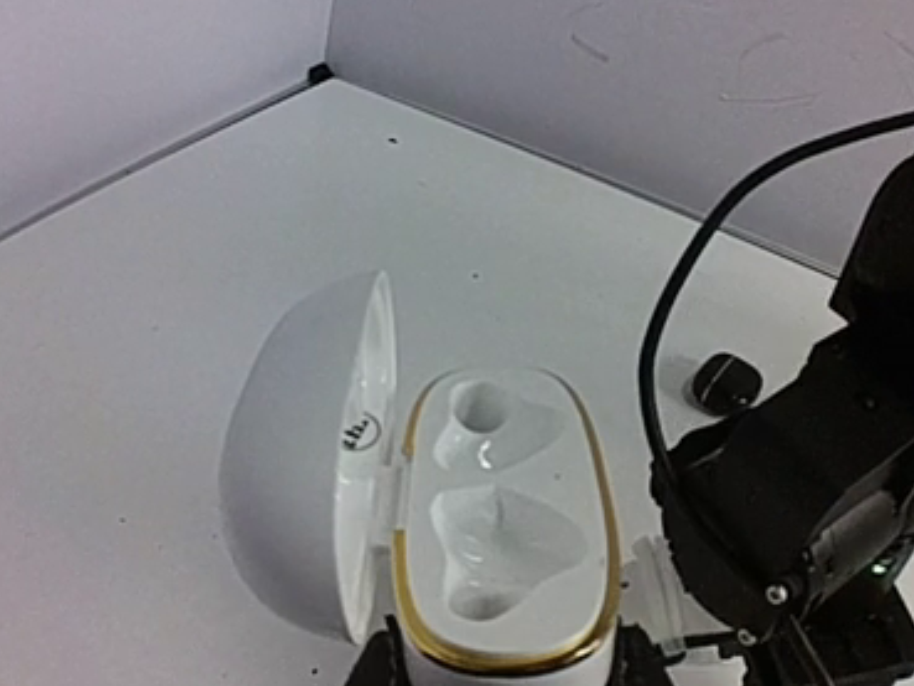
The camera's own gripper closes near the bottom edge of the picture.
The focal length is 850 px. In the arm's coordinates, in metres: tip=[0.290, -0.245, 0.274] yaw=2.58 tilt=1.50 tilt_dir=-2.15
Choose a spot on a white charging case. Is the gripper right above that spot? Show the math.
White charging case: at (481, 501)
Going straight down, the gripper lands at: (509, 669)
Gap right in the picture ≈ -0.008 m
Gap up in the picture ≈ 0.005 m
Picture right, in the arm's axes = (cos(yaw), sin(yaw)) = (cos(2.58), sin(2.58)) = (-0.846, 0.533)
Picture up, in the arm's axes = (-sin(yaw), cos(yaw)) = (-0.533, -0.846)
Move = gap right × picture right + gap up × picture up = -0.008 × (-0.846, 0.533) + 0.005 × (-0.533, -0.846) = (0.004, -0.008) m
New position = tip + move = (0.290, -0.245) + (0.004, -0.008) = (0.294, -0.253) m
Length of the move = √(0.004² + (-0.008)²) = 0.009 m
Lined up (within 0.02 m)? 0.009 < 0.02, so yes
